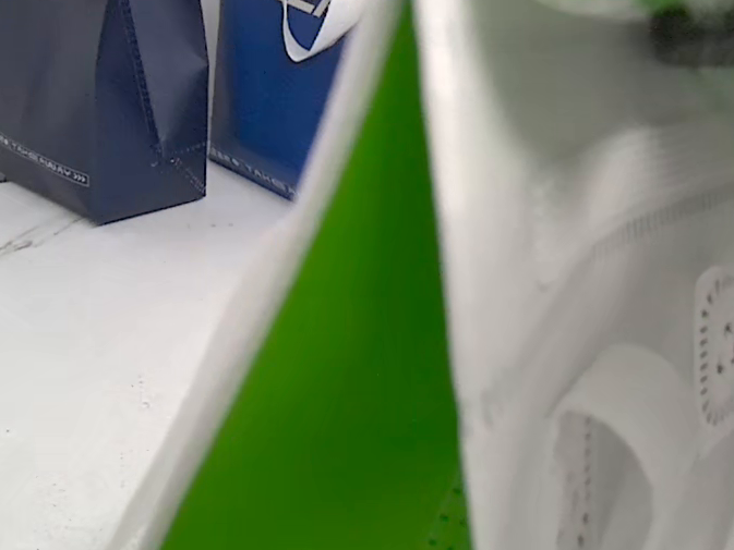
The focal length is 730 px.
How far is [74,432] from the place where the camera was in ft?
1.283

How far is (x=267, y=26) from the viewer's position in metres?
0.645

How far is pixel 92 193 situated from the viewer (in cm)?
58.1

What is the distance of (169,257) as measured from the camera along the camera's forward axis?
556 mm

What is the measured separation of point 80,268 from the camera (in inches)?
20.79

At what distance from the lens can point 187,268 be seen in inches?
21.50

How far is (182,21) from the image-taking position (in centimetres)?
59.3

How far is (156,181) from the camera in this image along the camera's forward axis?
0.617 meters

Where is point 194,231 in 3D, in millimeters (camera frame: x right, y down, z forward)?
(-120, -28, 596)

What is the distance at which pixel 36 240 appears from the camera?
550 mm
